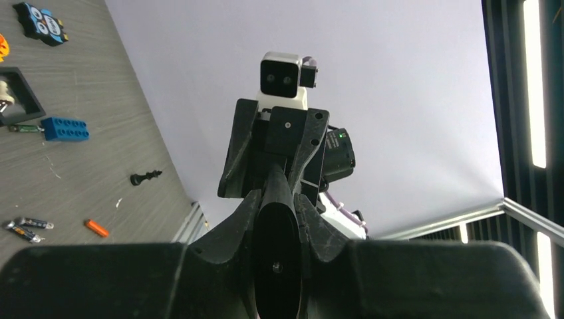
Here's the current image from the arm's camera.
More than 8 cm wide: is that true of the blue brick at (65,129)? no
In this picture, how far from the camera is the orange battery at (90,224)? I'd estimate 44.5 cm.
